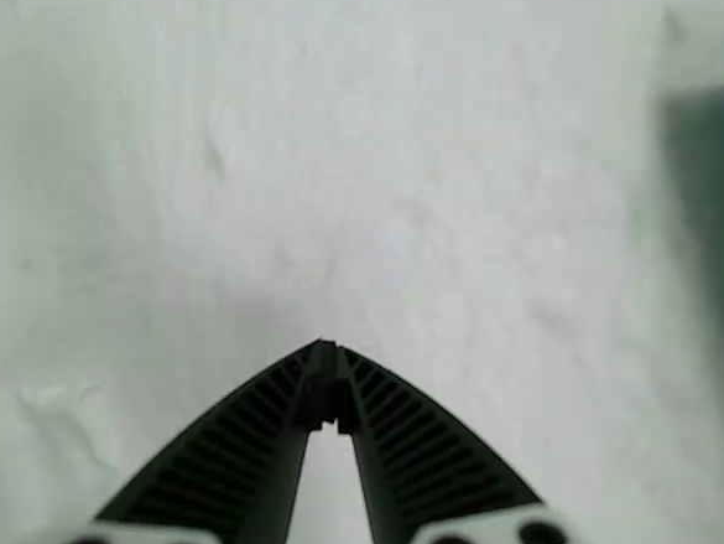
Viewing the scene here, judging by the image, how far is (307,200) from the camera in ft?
0.530

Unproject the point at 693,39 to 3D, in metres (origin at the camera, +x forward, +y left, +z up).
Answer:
(0.149, -0.088, 0.062)

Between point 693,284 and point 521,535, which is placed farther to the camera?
point 693,284

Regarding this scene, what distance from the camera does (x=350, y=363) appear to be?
12.6 centimetres

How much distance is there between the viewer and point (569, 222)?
150mm

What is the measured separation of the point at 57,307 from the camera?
6.71 inches

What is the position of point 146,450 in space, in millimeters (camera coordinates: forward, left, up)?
(163, 63, -52)

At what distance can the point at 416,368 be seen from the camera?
0.154 meters

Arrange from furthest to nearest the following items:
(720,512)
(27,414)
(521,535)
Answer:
1. (27,414)
2. (720,512)
3. (521,535)

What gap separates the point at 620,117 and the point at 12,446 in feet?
0.654

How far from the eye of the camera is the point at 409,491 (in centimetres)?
8.5

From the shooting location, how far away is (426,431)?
0.099 metres

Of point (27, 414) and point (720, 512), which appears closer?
point (720, 512)

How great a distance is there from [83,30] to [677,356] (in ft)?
0.645

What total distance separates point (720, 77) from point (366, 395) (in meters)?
0.125

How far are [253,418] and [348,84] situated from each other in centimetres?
10.1

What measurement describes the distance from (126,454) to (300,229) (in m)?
0.083

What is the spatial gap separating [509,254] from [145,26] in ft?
0.424

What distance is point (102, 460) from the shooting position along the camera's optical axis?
165 mm

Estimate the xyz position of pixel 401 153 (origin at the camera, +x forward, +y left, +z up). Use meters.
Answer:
(0.158, -0.011, 0.034)

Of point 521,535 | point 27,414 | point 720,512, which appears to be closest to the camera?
point 521,535

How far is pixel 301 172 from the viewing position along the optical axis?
0.162m

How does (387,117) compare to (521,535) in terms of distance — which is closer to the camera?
(521,535)
